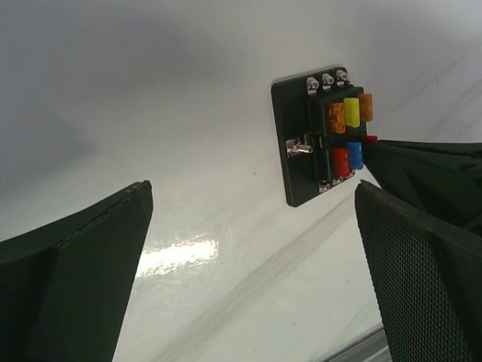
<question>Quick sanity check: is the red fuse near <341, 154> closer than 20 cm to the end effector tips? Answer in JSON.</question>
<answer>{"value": true}</answer>
